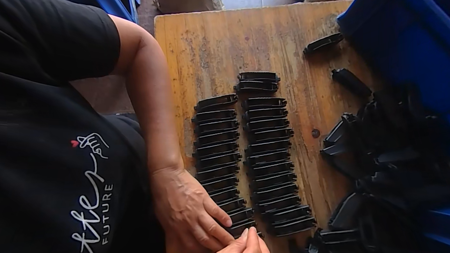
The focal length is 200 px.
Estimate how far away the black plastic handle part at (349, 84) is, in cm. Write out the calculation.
Edges: (333, 69), (370, 95)
Real size: about 8.4 cm
Size in pixels = sqrt((370 - 333)^2 + (95 - 69)^2) = 45 px
Distance = focal length * real size / size in pixels = 200 * 8.4 / 45 = 37.3 cm
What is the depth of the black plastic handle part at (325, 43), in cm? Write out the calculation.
Edges: (302, 51), (343, 37)
Real size: about 8.1 cm
Size in pixels = sqrt((343 - 302)^2 + (51 - 37)^2) = 43 px
Distance = focal length * real size / size in pixels = 200 * 8.1 / 43 = 37.7 cm
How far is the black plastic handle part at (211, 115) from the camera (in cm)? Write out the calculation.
Edges: (192, 119), (236, 113)
Real size: about 7.6 cm
Size in pixels = sqrt((236 - 192)^2 + (119 - 113)^2) = 44 px
Distance = focal length * real size / size in pixels = 200 * 7.6 / 44 = 34.5 cm
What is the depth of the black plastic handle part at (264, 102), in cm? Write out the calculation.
Edges: (241, 103), (286, 101)
Real size: about 7.8 cm
Size in pixels = sqrt((286 - 241)^2 + (103 - 101)^2) = 45 px
Distance = focal length * real size / size in pixels = 200 * 7.8 / 45 = 34.7 cm
